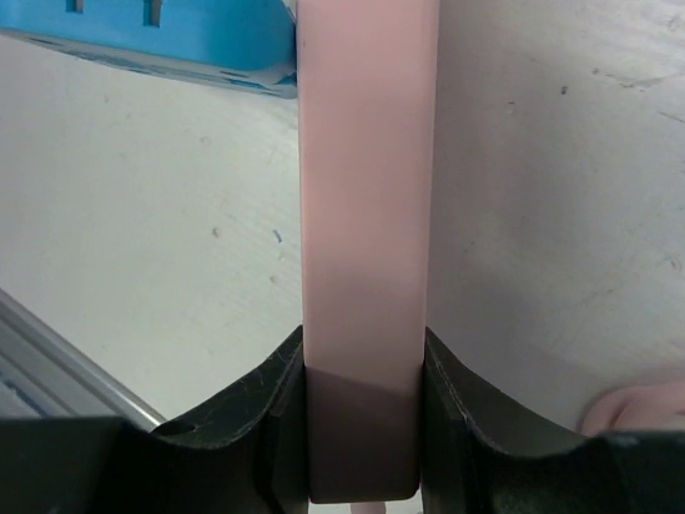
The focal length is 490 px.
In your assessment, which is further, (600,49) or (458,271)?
(458,271)

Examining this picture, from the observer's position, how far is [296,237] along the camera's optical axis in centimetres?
18.2

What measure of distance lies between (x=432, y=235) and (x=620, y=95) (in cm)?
6.3

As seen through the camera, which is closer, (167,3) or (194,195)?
(167,3)

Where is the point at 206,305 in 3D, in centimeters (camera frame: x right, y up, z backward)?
(-5.9, -2.1, -21.5)

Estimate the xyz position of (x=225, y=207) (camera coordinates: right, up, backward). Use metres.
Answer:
(-0.046, 0.019, -0.195)

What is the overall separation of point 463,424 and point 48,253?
26.3 cm

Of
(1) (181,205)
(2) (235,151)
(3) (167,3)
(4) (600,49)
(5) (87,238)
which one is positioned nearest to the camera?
(3) (167,3)

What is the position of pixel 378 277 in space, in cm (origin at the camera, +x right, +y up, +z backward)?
(0.8, -0.4, -10.4)

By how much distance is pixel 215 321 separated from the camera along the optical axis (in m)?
0.215

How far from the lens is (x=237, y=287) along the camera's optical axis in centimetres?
20.3

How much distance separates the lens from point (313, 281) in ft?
0.346

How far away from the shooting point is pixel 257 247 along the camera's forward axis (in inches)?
7.56

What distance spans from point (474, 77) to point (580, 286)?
0.066m

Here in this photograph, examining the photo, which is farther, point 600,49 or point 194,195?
point 194,195

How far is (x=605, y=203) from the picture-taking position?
0.127 meters

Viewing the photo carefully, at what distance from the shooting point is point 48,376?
300 mm

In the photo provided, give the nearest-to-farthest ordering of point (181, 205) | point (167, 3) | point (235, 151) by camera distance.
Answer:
point (167, 3) < point (235, 151) < point (181, 205)

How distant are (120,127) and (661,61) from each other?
19.8cm

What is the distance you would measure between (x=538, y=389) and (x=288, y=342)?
81 millimetres

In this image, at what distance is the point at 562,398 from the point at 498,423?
8.7cm

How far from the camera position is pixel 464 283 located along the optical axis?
0.500 ft

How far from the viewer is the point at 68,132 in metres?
0.233
